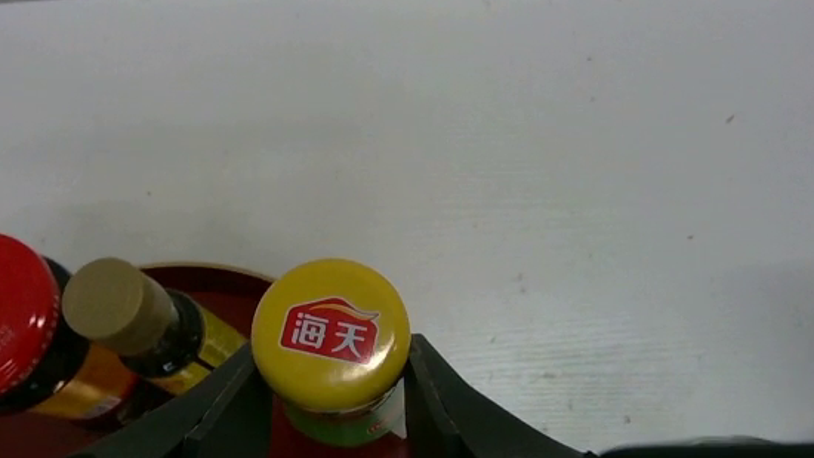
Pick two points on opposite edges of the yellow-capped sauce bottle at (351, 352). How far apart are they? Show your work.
Actual size ≈ 3.1 cm
Opposite edges: (253, 352), (407, 352)
Size in the image = 407 - 253 = 154 px
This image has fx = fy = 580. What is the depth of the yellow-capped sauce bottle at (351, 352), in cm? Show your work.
Distance = focal length · actual size / size in the image = 580 · 3.1 / 154 = 11.7 cm
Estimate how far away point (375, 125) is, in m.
0.383
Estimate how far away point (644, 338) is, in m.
0.328
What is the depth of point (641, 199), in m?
0.355
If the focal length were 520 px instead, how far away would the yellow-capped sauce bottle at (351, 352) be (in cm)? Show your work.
Distance = focal length · actual size / size in the image = 520 · 3.1 / 154 = 10.5 cm
